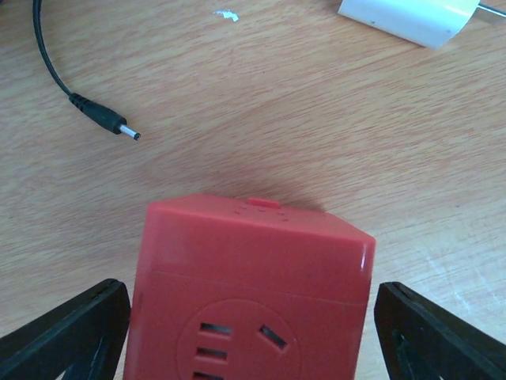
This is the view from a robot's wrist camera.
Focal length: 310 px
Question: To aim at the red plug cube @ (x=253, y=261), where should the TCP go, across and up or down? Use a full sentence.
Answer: In the wrist camera view, aligning the jaws with the red plug cube takes a move of 0.000 metres right and 0.025 metres up.

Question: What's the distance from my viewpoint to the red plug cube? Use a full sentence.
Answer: The range from the camera to the red plug cube is 0.073 metres.

